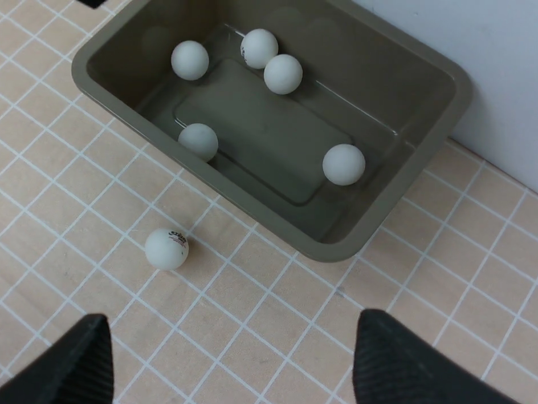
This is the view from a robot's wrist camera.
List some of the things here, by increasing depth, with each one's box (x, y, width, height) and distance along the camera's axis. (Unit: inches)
1. white ping pong ball: [145, 229, 44, 41]; 18.1 in
2. white ping pong ball: [323, 144, 43, 42]; 19.5 in
3. white ping pong ball: [178, 123, 40, 39]; 20.0 in
4. white ping pong ball: [264, 54, 39, 41]; 20.9 in
5. dark gray plastic bin: [72, 0, 400, 261]; 20.9 in
6. white ping pong ball: [240, 29, 38, 41]; 21.3 in
7. white ping pong ball: [171, 41, 38, 40]; 21.6 in

